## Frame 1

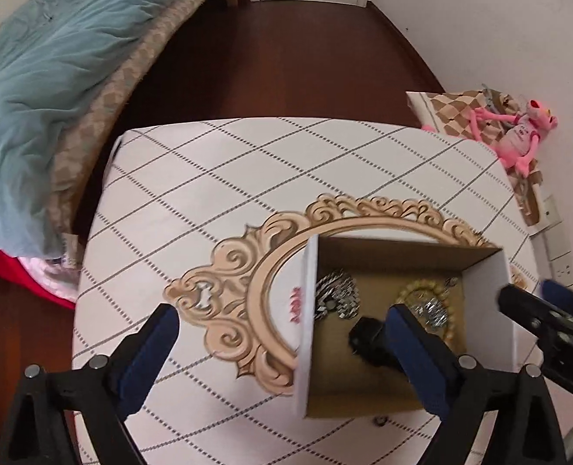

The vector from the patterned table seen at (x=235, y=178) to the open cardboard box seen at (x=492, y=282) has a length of 27.9 centimeters.
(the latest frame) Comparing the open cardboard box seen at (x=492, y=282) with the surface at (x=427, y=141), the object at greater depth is the surface at (x=427, y=141).
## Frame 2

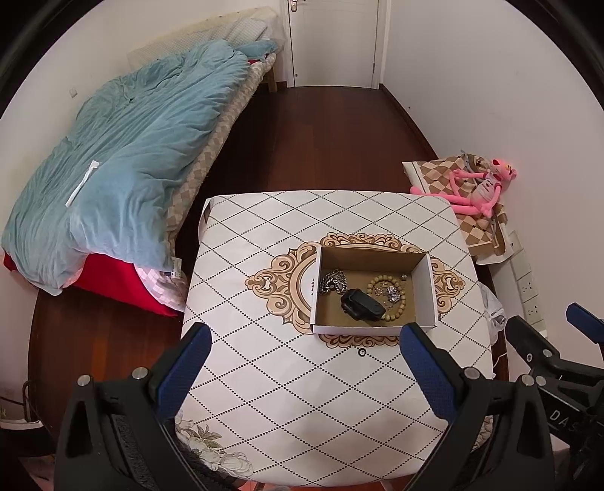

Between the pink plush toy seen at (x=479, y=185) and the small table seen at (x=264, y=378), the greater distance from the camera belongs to the pink plush toy.
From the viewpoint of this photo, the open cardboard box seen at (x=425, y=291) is 32.6 centimeters away.
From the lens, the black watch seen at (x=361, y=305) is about 32.2 centimeters away.
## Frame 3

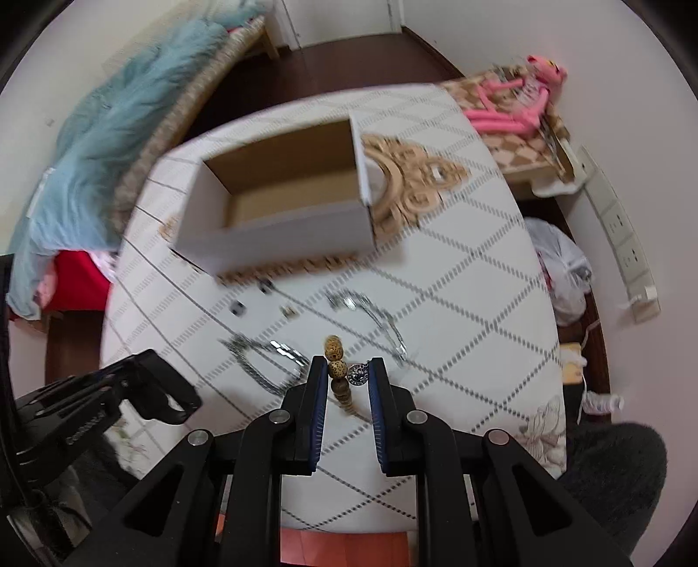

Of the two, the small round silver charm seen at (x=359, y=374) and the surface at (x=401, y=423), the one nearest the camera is the surface at (x=401, y=423).
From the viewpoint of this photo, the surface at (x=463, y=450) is 6.4 centimeters away.
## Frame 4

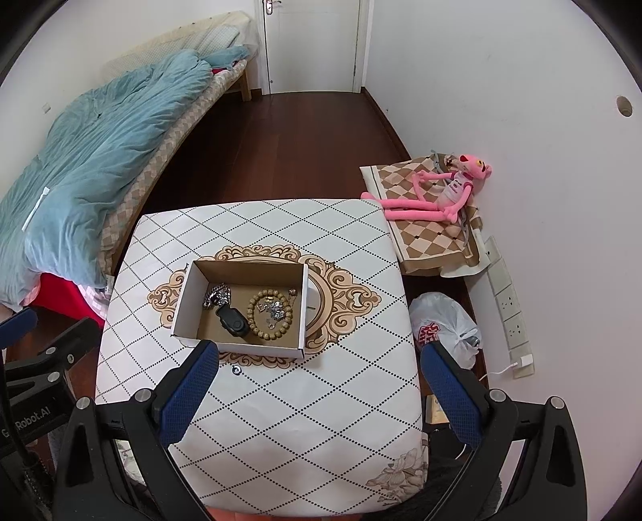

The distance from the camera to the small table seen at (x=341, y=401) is 31.3 centimeters.
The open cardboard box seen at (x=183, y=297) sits 31.2 centimeters from the camera.
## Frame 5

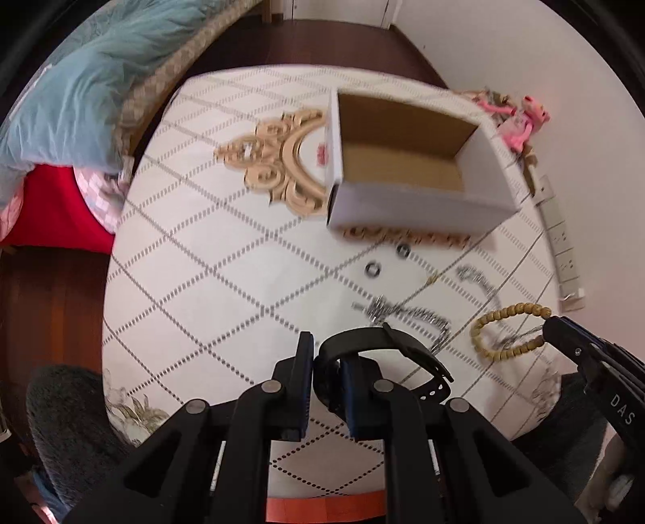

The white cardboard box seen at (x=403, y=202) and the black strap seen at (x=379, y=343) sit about 12.6 centimeters from each other.
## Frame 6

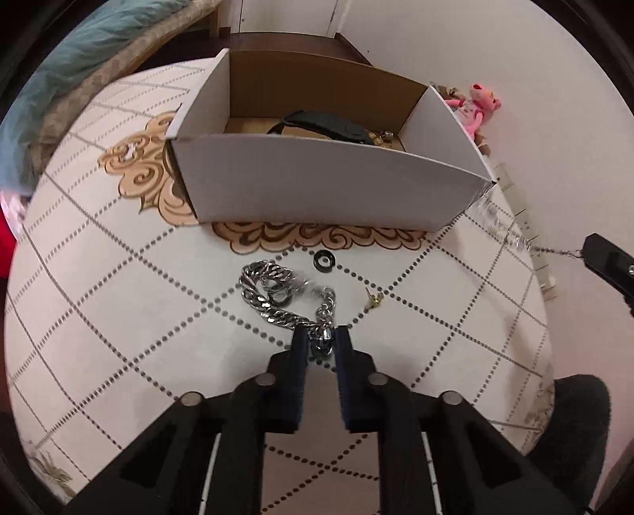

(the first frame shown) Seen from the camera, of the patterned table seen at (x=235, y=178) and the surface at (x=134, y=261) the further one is the patterned table seen at (x=235, y=178).
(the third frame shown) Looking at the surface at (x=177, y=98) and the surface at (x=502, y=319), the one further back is the surface at (x=177, y=98).
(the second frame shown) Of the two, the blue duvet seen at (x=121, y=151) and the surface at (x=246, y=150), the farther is the surface at (x=246, y=150).
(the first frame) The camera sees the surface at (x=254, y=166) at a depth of 28.5 centimeters.
